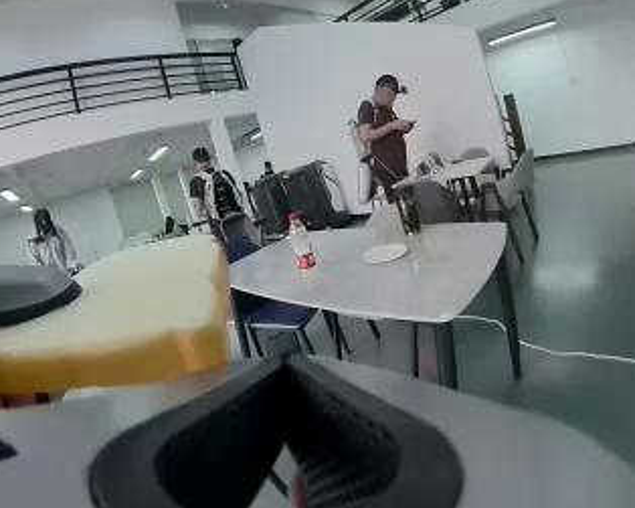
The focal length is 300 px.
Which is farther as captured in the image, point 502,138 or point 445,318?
point 502,138

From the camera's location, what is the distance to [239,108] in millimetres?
4846

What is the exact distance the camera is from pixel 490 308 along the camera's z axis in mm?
1859

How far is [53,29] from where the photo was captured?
9.136 feet

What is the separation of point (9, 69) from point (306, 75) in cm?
437.0

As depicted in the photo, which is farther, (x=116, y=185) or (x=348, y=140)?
(x=116, y=185)

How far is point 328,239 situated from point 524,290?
138.0cm

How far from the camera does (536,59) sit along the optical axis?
3564mm

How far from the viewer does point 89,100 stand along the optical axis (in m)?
3.359

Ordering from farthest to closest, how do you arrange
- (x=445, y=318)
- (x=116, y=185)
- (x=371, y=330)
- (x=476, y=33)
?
(x=116, y=185) > (x=476, y=33) > (x=371, y=330) > (x=445, y=318)

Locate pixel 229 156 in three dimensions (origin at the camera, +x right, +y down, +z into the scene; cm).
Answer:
(-148.6, -164.4, 487.1)

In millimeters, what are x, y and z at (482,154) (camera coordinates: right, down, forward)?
(1570, -890, 2646)

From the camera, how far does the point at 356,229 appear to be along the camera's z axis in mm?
1500

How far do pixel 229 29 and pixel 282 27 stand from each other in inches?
62.99

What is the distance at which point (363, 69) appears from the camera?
342.9cm

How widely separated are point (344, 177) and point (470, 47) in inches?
90.97

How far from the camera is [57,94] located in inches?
119.41

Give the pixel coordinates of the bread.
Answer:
(104, 316)
